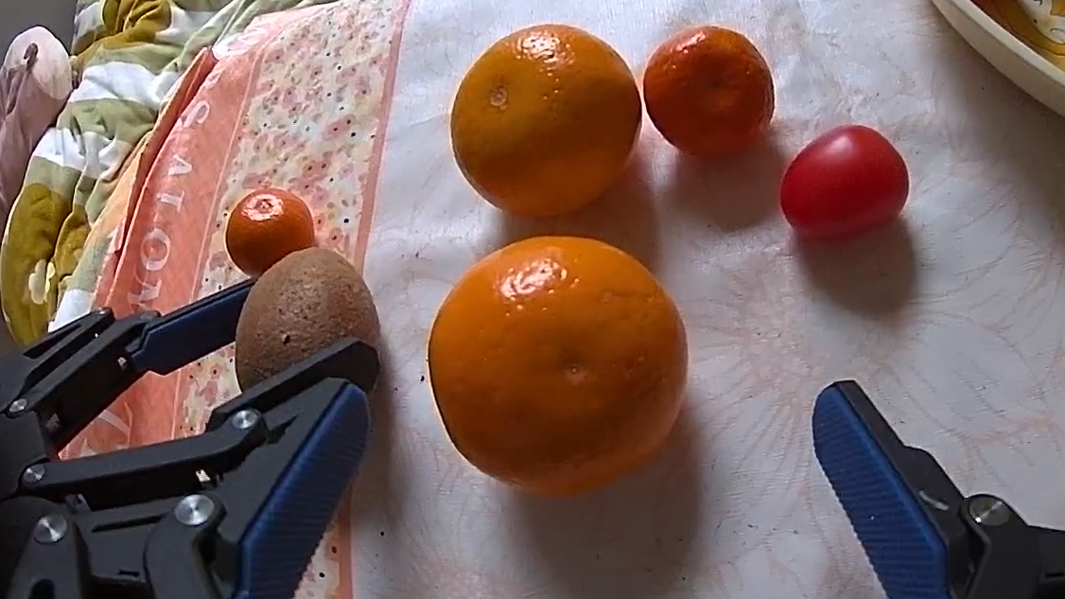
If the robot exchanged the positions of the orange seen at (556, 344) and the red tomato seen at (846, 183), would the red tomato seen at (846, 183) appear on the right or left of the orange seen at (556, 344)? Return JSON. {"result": "left"}
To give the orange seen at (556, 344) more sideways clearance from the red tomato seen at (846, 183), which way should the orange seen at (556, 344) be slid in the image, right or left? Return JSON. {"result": "left"}
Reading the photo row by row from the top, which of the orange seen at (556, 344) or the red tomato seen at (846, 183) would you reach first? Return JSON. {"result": "the red tomato"}
